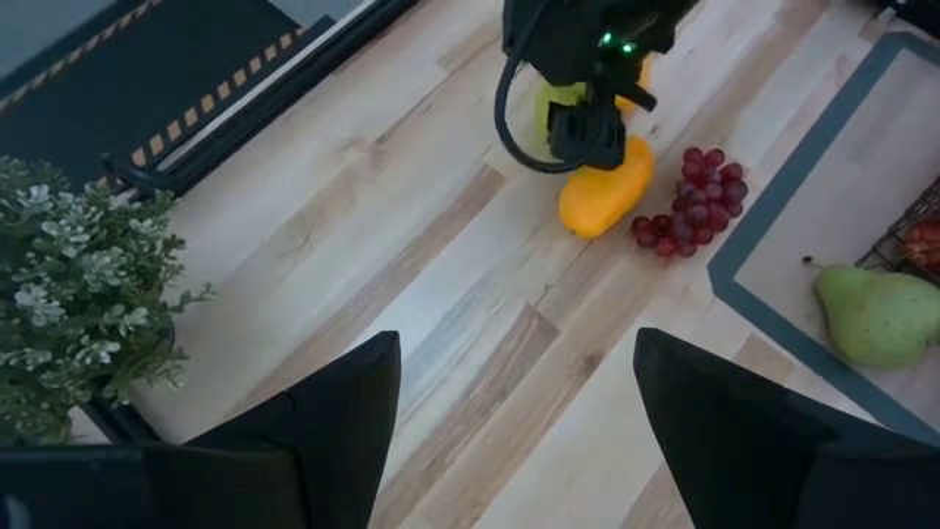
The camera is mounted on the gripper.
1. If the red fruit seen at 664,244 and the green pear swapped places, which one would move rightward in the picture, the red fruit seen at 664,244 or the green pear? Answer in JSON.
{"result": "the red fruit"}
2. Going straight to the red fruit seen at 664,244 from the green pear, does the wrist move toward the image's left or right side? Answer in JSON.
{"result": "left"}
